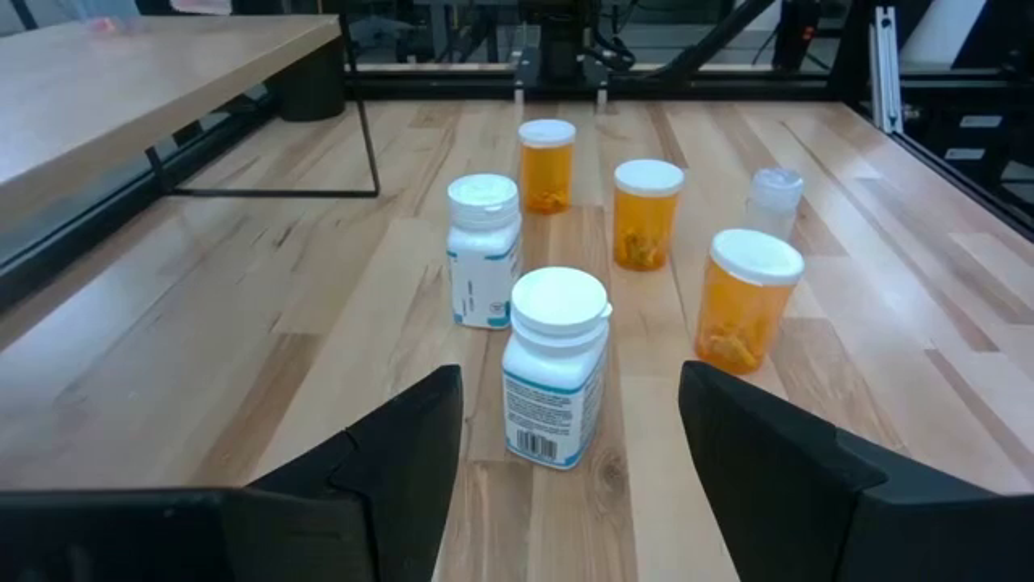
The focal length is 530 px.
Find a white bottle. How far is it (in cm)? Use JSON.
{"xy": [554, 356], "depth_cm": 20.8}
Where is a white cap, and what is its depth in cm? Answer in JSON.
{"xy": [755, 257], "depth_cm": 25.7}
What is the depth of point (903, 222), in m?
0.421
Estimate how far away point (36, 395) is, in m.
0.286
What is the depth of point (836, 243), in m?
0.398
